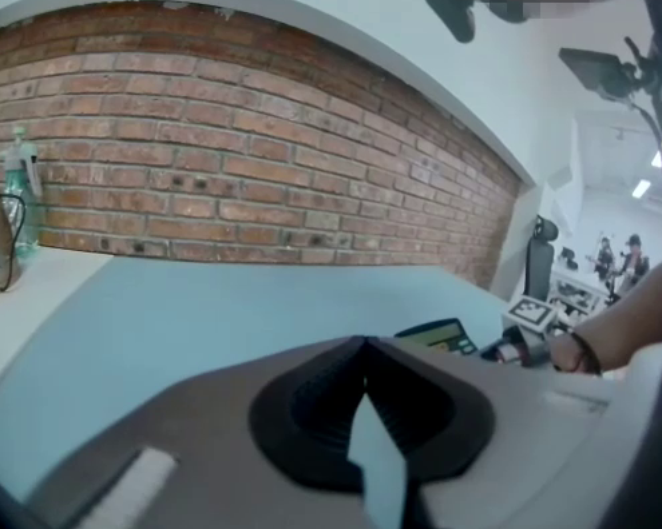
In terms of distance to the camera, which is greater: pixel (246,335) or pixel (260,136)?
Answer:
Pixel (260,136)
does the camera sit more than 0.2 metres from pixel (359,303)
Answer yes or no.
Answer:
Yes
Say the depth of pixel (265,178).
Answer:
0.501 metres
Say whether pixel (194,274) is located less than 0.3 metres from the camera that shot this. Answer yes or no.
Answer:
No
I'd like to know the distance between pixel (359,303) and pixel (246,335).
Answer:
0.265 metres
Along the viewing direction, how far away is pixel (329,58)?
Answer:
0.406 metres
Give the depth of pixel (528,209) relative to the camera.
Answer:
1.024 metres
